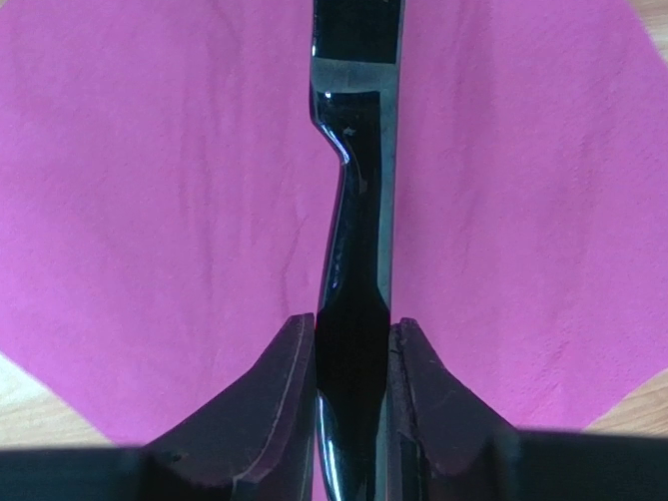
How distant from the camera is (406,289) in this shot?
188mm

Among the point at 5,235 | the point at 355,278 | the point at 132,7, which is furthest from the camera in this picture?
the point at 5,235

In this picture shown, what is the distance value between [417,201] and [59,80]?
10.2 centimetres

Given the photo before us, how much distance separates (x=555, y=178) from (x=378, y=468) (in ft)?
0.304

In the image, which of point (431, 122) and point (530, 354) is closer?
point (431, 122)

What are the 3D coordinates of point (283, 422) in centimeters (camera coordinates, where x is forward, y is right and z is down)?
(9.4, -0.7, 2.5)

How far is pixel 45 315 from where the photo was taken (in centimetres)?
19.5

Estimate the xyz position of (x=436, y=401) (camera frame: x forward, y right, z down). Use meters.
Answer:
(0.096, 0.015, 0.023)

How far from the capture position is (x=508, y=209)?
18.0 centimetres

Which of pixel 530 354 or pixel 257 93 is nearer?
pixel 257 93

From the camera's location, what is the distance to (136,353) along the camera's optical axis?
198mm

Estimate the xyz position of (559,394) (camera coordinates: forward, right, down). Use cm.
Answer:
(19.8, 7.1, 4.5)

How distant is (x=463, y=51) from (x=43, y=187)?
121 millimetres

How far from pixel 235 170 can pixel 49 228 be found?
57mm

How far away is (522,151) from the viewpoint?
175mm

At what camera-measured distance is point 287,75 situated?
17.0 cm

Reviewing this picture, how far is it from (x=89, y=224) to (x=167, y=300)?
3.1 cm

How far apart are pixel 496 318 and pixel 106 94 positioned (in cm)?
12.7

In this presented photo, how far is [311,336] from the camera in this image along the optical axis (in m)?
0.138

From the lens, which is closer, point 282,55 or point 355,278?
point 355,278

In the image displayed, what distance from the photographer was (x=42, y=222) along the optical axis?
0.610ft

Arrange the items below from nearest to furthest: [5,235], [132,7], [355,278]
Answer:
[355,278] → [132,7] → [5,235]

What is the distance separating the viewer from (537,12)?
163 millimetres
